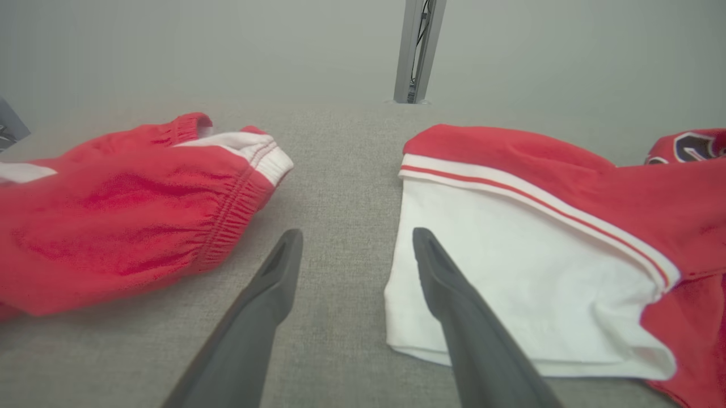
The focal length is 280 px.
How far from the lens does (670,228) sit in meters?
0.130

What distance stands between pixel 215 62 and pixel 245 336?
66.4cm

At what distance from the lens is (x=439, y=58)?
56.2cm

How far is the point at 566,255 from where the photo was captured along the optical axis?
143mm

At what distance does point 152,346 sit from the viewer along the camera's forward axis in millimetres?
121

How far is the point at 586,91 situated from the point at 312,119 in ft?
2.137

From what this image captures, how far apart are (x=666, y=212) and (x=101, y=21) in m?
0.847

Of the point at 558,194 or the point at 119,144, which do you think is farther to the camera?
the point at 119,144

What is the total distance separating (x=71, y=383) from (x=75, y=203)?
0.263 ft

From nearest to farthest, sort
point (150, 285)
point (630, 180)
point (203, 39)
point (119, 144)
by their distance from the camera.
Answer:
point (150, 285) < point (630, 180) < point (119, 144) < point (203, 39)

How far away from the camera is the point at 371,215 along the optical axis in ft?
0.589

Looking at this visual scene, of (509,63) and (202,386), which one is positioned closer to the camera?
(202,386)

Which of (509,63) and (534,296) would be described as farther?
(509,63)

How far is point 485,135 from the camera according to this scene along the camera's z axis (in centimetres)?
18.0

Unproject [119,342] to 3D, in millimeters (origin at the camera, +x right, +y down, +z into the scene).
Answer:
(-111, 57, 121)

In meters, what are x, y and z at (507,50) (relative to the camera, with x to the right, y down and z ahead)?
(0.288, -0.334, 0.543)

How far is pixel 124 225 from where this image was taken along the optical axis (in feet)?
0.373

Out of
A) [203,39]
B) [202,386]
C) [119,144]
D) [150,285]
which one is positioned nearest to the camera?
[202,386]

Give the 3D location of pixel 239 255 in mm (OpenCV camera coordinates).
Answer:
(-69, 22, 154)

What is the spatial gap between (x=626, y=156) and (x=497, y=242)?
21.4cm

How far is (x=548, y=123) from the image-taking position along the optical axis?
30.4 cm

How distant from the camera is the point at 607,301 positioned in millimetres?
126

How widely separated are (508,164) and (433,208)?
0.174ft
